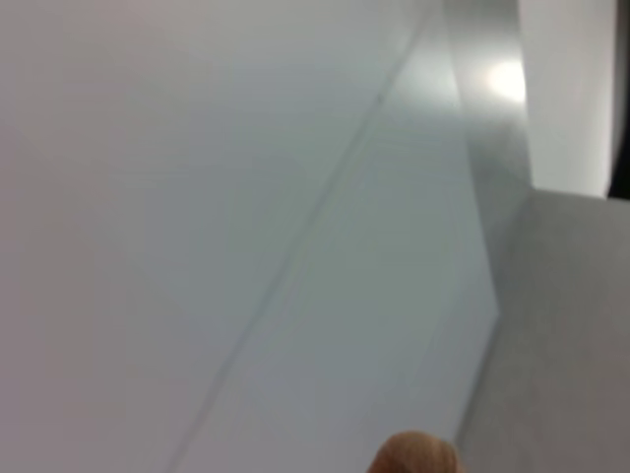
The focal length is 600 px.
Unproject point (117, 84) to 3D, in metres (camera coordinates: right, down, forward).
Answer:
(-0.106, -0.086, 0.336)

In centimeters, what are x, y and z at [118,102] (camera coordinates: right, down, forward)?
(-10.6, -7.6, 33.7)

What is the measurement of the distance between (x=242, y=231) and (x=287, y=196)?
0.056 metres

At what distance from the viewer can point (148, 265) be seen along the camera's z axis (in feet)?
1.228

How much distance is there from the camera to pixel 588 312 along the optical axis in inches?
39.07

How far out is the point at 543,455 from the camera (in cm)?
90.3

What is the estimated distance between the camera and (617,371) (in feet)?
3.037

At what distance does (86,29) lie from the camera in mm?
317

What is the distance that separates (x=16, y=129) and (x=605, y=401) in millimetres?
902

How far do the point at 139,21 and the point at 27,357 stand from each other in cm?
19.4

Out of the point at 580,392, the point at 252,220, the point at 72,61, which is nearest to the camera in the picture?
the point at 72,61

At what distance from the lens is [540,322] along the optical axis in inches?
39.98

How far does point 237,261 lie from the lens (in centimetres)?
44.2

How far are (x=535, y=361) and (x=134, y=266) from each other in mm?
803

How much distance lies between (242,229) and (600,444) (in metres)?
0.715

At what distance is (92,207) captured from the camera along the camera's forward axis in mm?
336

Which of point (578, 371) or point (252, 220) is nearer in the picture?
point (252, 220)

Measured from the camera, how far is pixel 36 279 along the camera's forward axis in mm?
318

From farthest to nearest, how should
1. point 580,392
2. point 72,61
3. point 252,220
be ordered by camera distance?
point 580,392
point 252,220
point 72,61

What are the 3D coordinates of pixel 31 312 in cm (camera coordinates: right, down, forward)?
(-14.6, 3.9, 31.9)

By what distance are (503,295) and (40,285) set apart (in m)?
0.893

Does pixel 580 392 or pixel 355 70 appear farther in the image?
pixel 580 392

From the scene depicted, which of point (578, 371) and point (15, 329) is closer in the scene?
point (15, 329)
